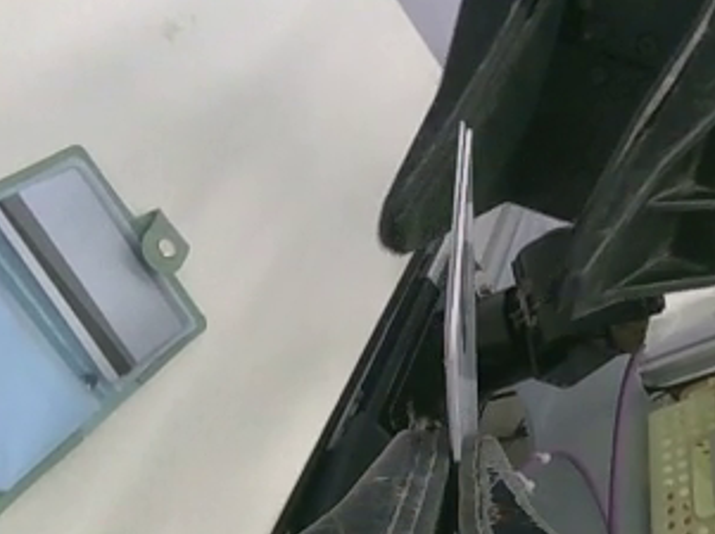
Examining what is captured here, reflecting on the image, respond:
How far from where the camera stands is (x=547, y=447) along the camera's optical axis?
2.268ft

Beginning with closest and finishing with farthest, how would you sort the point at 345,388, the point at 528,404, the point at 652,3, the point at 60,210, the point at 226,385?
the point at 652,3, the point at 60,210, the point at 226,385, the point at 345,388, the point at 528,404

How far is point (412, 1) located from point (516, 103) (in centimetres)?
59.5

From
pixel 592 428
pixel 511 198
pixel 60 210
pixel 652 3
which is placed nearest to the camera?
pixel 652 3

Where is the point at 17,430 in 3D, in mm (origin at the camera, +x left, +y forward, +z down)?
(129, 370, 63)

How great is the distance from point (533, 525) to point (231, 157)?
46.3cm

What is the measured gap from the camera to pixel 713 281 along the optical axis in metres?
0.253

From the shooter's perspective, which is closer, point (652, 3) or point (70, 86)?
point (652, 3)

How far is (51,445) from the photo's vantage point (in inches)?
14.88

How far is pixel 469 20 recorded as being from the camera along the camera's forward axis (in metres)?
0.245

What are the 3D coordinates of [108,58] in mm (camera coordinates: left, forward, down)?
(124, 499, -104)

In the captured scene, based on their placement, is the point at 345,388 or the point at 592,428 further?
the point at 592,428

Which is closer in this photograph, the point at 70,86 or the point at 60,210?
the point at 60,210

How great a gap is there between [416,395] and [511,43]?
359mm

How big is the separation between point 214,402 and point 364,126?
0.911ft

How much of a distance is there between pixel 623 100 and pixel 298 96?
379mm

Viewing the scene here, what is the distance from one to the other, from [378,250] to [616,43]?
0.370 metres

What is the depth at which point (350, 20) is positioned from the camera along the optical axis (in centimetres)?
71.5

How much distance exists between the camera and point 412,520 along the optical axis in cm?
10.0

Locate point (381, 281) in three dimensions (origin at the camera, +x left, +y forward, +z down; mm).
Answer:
(-17, 610, 10)

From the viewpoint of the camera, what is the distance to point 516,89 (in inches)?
10.02

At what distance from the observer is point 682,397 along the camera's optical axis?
2.847ft

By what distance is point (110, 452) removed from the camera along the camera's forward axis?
403mm
